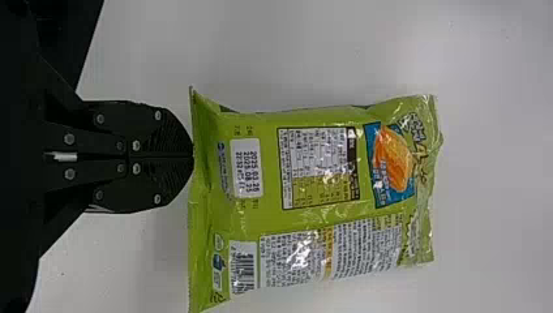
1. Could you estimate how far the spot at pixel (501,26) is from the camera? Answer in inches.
13.7in.
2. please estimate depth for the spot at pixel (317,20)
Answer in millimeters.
292mm.
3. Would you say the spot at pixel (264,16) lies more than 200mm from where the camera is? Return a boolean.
True
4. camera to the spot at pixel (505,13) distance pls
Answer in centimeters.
34.6cm.
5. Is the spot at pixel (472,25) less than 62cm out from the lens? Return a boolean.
True
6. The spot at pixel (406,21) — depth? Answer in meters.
0.317m.
